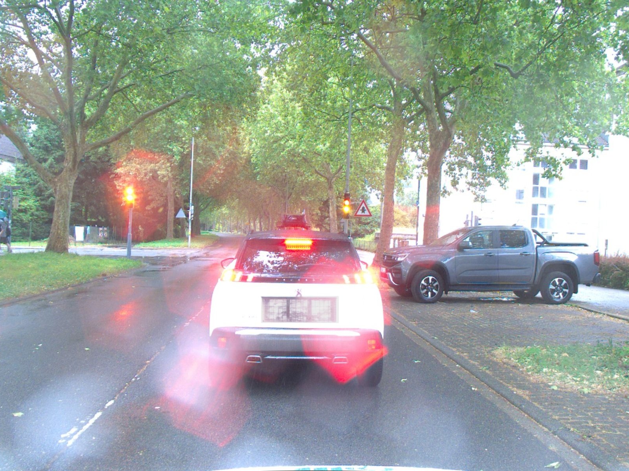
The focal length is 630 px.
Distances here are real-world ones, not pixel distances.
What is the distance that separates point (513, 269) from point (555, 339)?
19.0 ft

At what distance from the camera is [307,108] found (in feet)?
101

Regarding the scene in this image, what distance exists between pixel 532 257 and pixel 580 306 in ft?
5.12

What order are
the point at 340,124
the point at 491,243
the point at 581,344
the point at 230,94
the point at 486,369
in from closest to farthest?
the point at 486,369, the point at 581,344, the point at 491,243, the point at 230,94, the point at 340,124

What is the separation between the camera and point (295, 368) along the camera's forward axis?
5.88 meters

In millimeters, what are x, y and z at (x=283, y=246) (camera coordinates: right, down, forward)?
(-295, 102, 5998)

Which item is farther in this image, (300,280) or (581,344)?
(581,344)

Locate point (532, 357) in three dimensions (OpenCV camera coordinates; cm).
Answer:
(263, 141, 770)

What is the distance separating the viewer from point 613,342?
956cm

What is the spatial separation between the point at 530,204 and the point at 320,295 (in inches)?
2072

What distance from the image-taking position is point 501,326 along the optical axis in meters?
11.1

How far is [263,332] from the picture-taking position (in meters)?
5.90

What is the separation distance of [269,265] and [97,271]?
51.2 ft

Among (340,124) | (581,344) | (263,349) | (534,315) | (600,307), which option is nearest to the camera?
(263,349)

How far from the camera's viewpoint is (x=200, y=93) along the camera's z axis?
98.9ft

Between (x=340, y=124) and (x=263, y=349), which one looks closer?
(x=263, y=349)

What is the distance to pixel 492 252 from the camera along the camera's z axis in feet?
49.9

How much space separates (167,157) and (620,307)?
45.2m

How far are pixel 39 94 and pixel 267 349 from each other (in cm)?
2759

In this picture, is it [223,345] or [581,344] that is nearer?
[223,345]

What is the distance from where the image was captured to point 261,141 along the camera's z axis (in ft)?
163

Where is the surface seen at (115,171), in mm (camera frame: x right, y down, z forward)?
(-17801, -5501, 56772)

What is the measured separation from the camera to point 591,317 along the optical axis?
12.8 m
